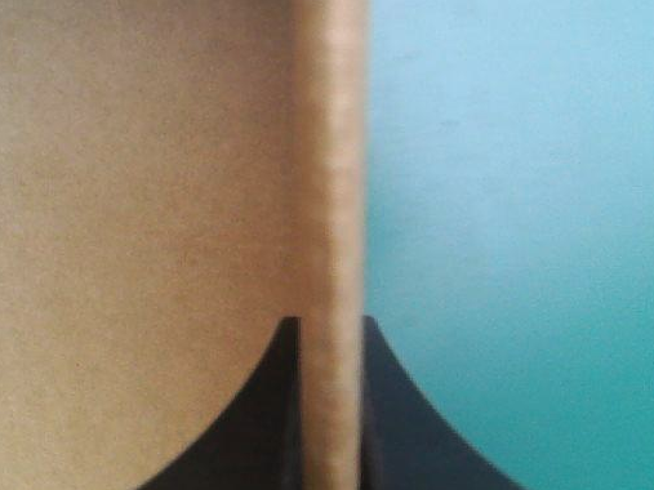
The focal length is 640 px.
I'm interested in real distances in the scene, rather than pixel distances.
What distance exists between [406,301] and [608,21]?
121mm

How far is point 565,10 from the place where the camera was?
0.218 meters

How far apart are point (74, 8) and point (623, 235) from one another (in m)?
0.197

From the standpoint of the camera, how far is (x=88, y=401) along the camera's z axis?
0.585 feet

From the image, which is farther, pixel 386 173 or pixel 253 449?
pixel 386 173

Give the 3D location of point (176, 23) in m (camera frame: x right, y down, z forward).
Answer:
(-0.034, -0.050, 0.142)

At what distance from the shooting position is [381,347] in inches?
4.19

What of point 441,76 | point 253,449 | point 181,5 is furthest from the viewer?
point 441,76

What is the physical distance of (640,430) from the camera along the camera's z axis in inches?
9.92

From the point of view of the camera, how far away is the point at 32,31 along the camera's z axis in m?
0.142

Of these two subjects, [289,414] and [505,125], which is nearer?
[289,414]

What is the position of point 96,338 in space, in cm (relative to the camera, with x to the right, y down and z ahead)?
(-6.1, 2.5, 17.2)

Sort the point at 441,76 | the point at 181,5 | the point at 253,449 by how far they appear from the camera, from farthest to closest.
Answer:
the point at 441,76 → the point at 181,5 → the point at 253,449

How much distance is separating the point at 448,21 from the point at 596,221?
0.090m

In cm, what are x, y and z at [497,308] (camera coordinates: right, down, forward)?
(6.3, 2.3, 23.9)

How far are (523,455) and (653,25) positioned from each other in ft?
0.539

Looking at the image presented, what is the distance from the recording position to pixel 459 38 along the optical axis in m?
0.218

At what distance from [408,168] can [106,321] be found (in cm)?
11.4

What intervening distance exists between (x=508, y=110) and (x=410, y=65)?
39 mm

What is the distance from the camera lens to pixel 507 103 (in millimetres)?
224

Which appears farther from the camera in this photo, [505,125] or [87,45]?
[505,125]

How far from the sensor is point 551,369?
0.804 ft

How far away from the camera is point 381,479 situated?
72 millimetres
